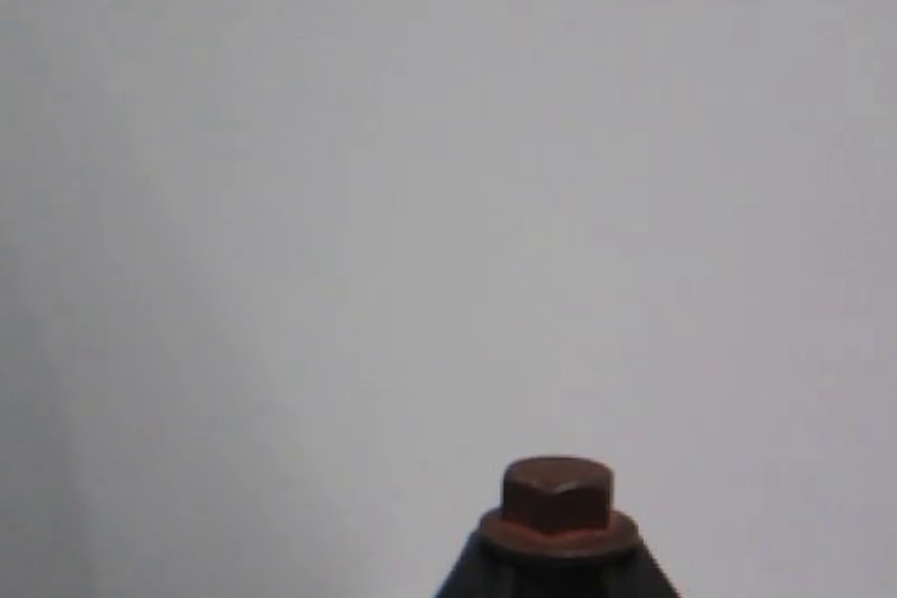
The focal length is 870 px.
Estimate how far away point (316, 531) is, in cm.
80.6
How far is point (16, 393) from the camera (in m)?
0.971
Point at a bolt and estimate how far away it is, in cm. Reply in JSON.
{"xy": [552, 494], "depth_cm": 10.3}
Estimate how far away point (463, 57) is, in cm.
66.7
